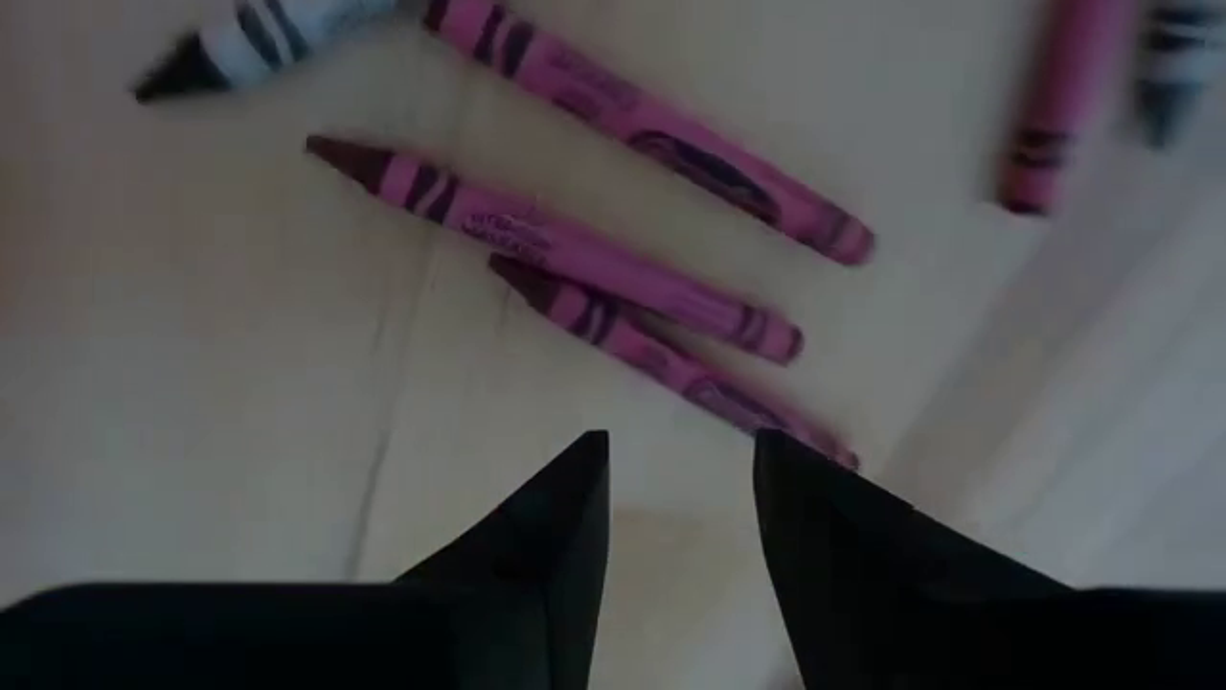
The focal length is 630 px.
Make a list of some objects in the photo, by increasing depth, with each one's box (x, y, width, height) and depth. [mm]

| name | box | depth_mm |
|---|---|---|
| black and white crayon | [134, 0, 264, 104] | 83 |
| pink crayon | [423, 0, 452, 264] | 90 |
| pink crayon | [1000, 0, 134, 215] | 98 |
| pink crayon | [306, 136, 497, 228] | 101 |
| black and white crayon | [1138, 0, 88, 148] | 102 |
| pink crayon | [488, 255, 372, 215] | 109 |

